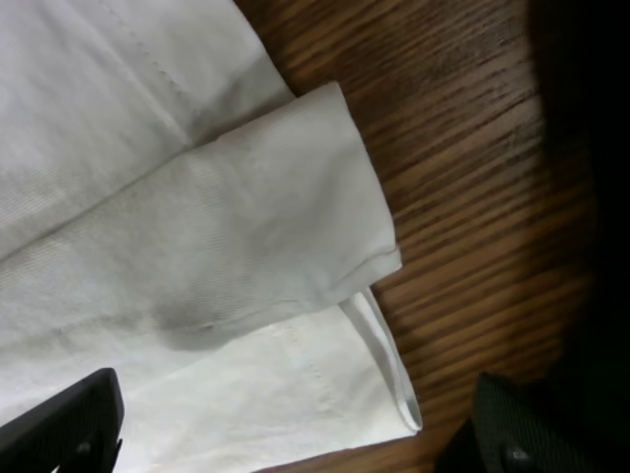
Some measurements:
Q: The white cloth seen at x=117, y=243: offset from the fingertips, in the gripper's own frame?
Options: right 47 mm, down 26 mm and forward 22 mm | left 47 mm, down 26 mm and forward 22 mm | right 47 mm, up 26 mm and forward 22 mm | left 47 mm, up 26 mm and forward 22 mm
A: left 47 mm, up 26 mm and forward 22 mm
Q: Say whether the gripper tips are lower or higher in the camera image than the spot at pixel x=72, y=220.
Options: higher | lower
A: lower
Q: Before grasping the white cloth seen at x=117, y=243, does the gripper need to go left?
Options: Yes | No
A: Yes
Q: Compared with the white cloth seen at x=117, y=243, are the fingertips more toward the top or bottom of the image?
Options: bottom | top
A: bottom
